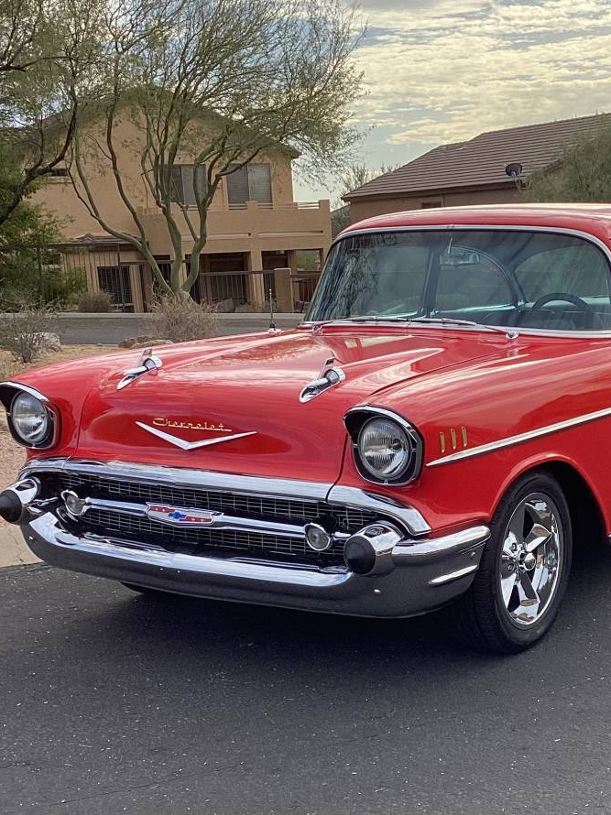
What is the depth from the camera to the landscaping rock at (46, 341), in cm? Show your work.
Opposite edges: (34, 342), (61, 342)
Real span parallel to the image plane: about 32.5 cm
Span in pixels = 61 - 34 = 27 px
Focal length: about 1050 px
Depth = focal length * real span / span in pixels = 1050 * 32.5 / 27 = 1263.9 cm
